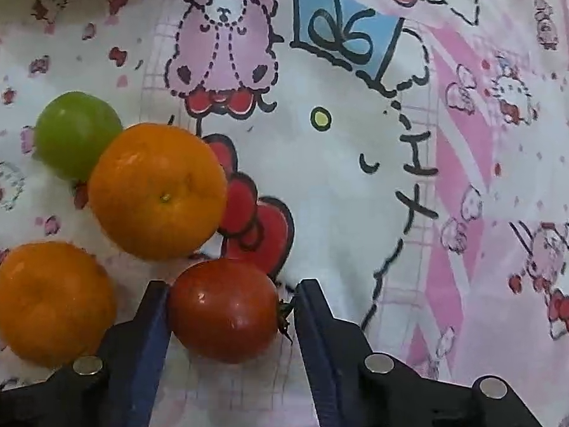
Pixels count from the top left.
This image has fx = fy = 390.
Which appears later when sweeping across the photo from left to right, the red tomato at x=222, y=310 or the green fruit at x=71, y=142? the red tomato
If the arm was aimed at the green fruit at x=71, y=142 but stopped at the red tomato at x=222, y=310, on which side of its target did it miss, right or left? right
